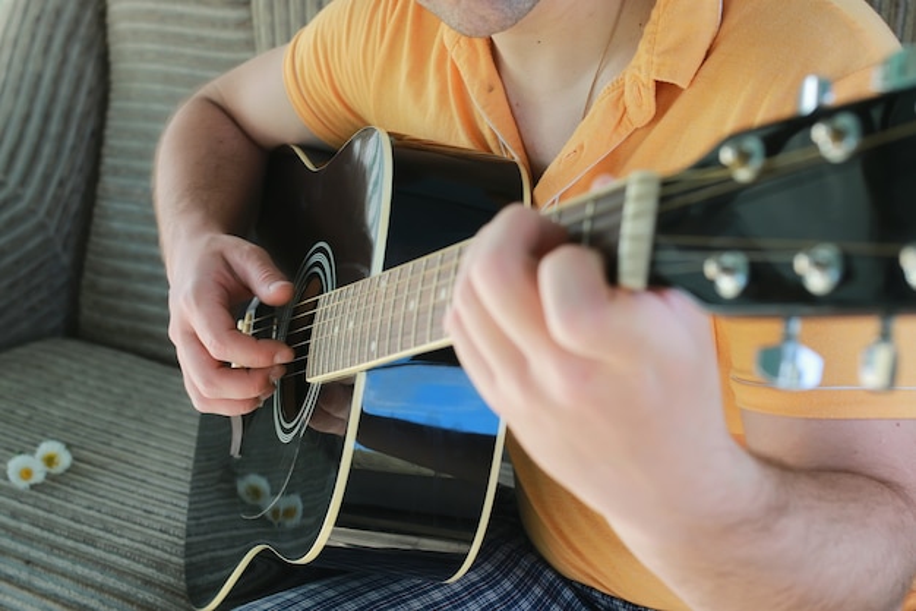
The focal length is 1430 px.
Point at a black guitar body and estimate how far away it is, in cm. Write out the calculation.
Location: (392, 410)
Edges: (309, 578), (410, 142)
Apparent size = √((410 - 309)² + (578 - 142)²) = 448 px
Physical size ≈ 31.2 cm
Distance = focal length × physical size / apparent size = 1430 × 31.2 / 448 = 99.6 cm
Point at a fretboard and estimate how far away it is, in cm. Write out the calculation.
Location: (429, 292)
Edges: (309, 353), (654, 192)
Apparent size = √((654 - 309)² + (353 - 192)²) = 381 px
Physical size ≈ 23.4 cm
Distance = focal length × physical size / apparent size = 1430 × 23.4 / 381 = 87.8 cm
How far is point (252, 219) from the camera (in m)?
1.285
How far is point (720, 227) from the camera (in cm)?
68.3
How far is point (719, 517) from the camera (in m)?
0.749
